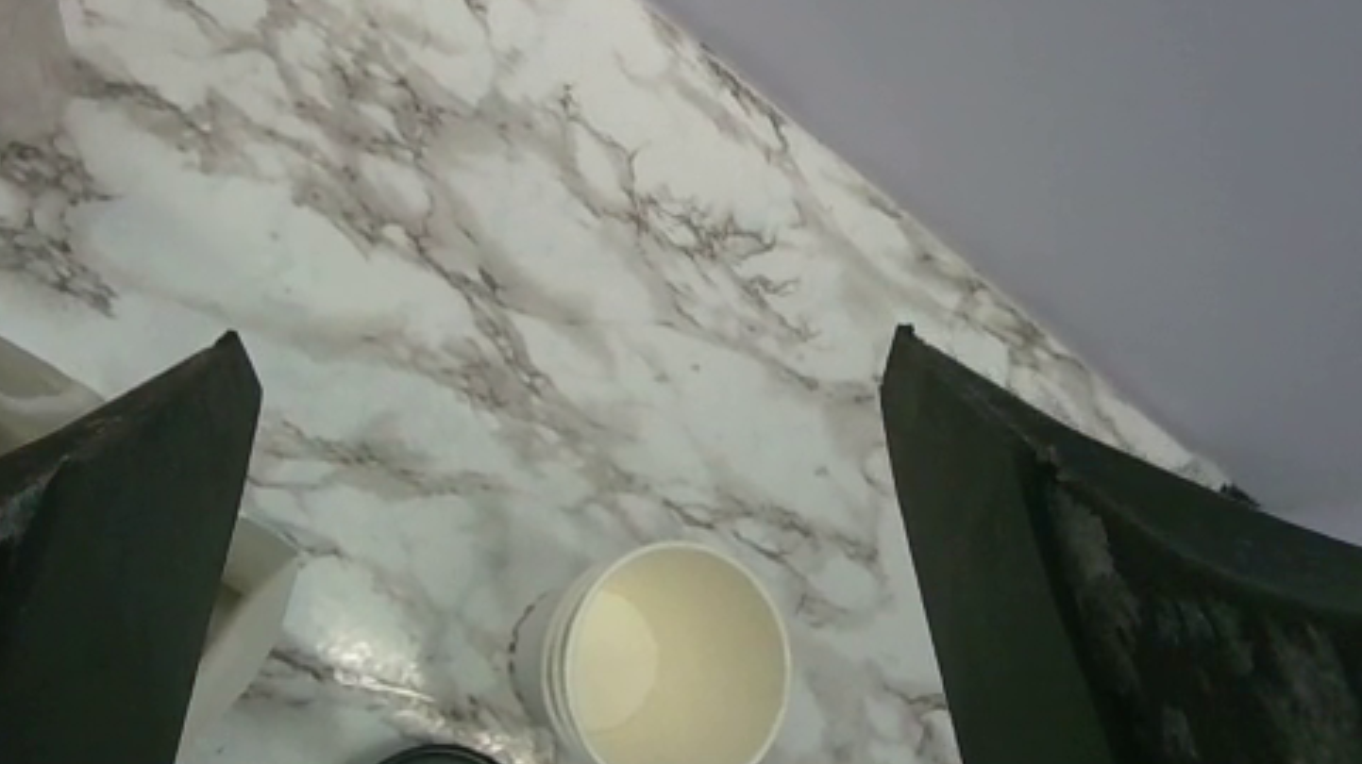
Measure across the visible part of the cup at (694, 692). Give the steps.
Actual size ~ 9.1 cm
Opposite edges: (577, 584), (762, 755)
Size in pixels = sqrt((762 - 577)**2 + (755 - 584)**2) = 252 px
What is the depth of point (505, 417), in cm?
55.5
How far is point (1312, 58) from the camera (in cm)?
45.7
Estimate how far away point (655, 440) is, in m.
0.58
